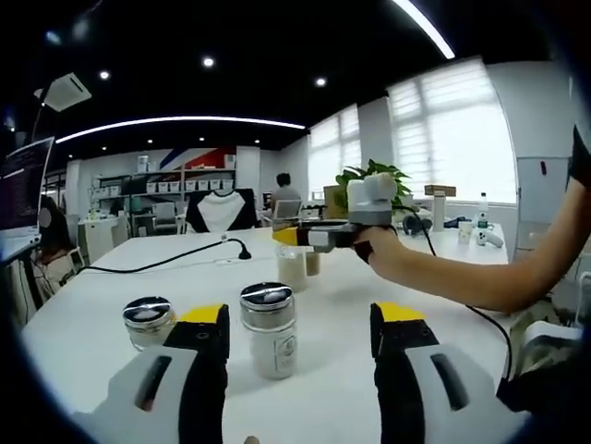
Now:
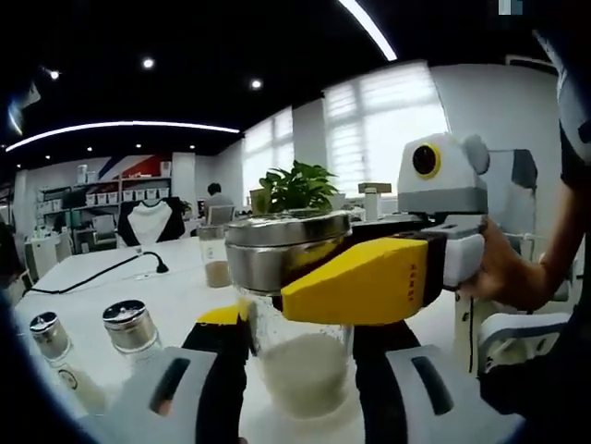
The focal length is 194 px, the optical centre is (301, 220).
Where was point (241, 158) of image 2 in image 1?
[307, 154]
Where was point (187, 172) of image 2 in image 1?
[252, 165]
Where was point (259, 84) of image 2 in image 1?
[323, 82]
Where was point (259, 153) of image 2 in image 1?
[326, 149]
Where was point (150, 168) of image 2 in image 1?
[213, 160]
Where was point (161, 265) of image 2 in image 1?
[244, 251]
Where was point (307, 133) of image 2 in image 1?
[373, 131]
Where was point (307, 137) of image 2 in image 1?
[373, 135]
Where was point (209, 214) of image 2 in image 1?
[275, 207]
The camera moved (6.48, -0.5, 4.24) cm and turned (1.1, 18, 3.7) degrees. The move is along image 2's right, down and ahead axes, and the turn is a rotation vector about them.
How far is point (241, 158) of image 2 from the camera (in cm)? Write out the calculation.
Same point in image 1: (307, 154)
Lens distortion: small
With the camera's turn undone = (307, 154) rotated by (-1.1, -18, -3.7) degrees = (240, 157)
Shift in x = 240 - 241 = -1 px, too small to triangulate
Depth ≈ 425.5 cm
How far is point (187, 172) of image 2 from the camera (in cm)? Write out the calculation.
Same point in image 1: (252, 165)
Lens distortion: too large to triangulate
Depth ≈ 444.9 cm
